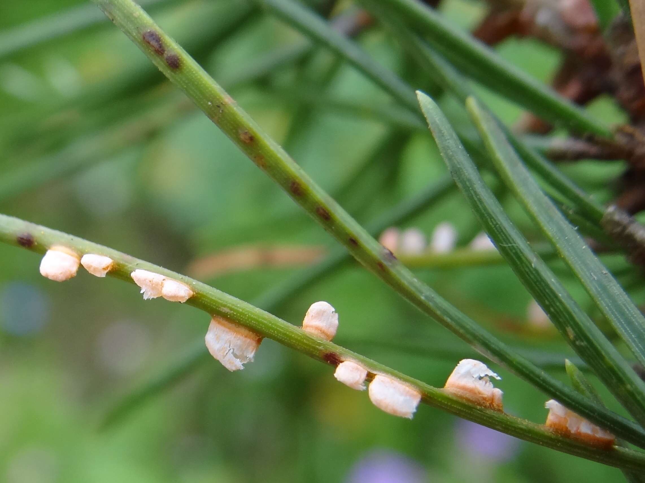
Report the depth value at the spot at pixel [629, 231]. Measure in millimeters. 37 mm
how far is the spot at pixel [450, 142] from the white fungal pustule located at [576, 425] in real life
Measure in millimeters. 14 mm
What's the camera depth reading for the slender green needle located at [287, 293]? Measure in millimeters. 52 mm
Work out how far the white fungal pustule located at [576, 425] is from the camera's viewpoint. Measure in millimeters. 33 mm
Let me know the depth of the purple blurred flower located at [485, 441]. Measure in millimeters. 118 mm
